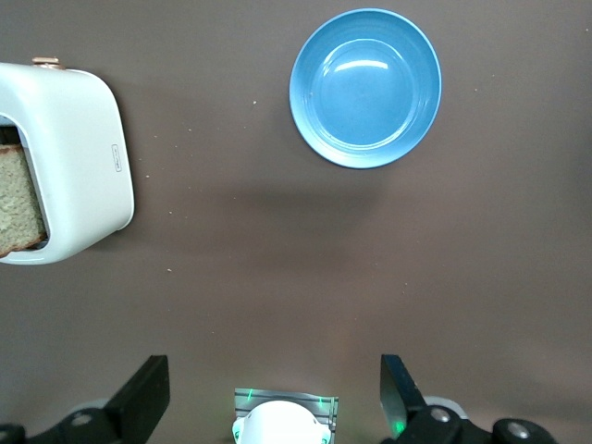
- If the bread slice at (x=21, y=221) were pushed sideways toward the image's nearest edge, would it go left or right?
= left
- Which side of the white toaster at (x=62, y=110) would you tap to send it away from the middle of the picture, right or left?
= right
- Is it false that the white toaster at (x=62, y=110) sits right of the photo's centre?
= yes
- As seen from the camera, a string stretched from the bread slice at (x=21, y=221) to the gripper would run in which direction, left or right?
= right
